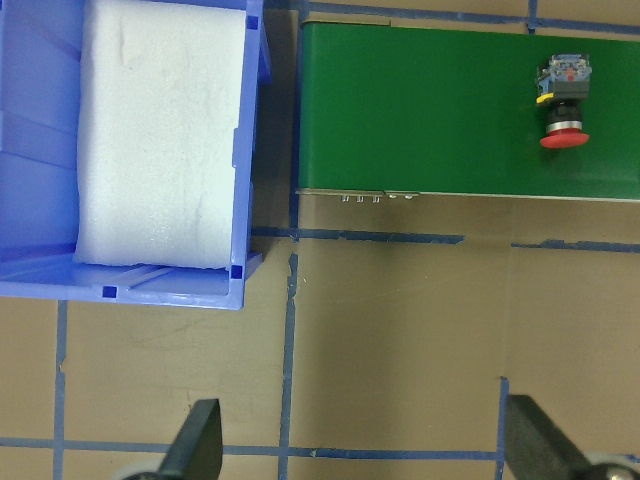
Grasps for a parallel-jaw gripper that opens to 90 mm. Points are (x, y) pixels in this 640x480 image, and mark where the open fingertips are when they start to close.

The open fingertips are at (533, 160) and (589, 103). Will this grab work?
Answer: No

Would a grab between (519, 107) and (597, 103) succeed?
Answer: Yes

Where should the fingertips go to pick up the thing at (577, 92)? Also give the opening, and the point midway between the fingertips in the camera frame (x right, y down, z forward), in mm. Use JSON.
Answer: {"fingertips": [[528, 100], [589, 101]], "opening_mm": 58, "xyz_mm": [215, -128, 422]}

